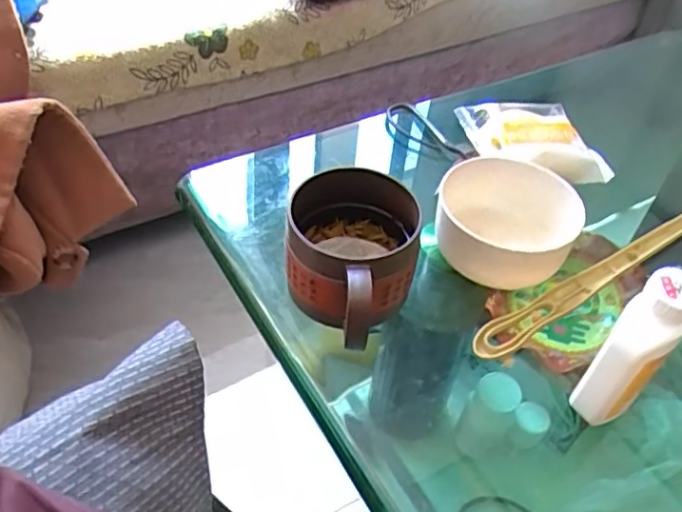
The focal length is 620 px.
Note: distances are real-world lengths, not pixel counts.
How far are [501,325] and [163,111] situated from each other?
2.088ft

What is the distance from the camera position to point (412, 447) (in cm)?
71.8

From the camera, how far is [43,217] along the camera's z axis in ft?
2.331

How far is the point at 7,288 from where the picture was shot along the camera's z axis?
2.239ft

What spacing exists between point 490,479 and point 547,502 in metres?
0.063

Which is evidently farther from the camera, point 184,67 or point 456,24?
point 456,24

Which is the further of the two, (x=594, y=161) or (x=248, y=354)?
(x=248, y=354)

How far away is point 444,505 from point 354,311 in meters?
0.381

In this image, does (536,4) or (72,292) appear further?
(536,4)

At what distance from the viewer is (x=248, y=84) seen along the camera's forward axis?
3.104 feet

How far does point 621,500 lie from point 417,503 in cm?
21.1

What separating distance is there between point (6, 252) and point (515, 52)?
3.312 ft

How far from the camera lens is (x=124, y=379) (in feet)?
1.200

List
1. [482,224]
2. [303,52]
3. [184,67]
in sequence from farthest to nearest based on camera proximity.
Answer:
[303,52]
[184,67]
[482,224]

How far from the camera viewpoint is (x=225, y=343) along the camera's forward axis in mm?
1026

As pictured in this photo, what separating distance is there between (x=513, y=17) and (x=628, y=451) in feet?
2.737

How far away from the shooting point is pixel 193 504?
1.283 ft

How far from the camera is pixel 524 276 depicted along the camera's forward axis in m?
0.469

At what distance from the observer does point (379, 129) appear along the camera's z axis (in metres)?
0.666

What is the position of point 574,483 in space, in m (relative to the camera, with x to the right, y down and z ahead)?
(0.241, 0.235, 0.642)

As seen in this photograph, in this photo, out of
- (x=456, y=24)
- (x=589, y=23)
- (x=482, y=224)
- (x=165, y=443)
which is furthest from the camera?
(x=589, y=23)

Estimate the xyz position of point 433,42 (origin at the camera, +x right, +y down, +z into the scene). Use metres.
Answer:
(0.164, -0.381, 1.101)

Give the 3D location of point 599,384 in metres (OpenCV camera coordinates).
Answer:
(0.159, 0.078, 0.381)
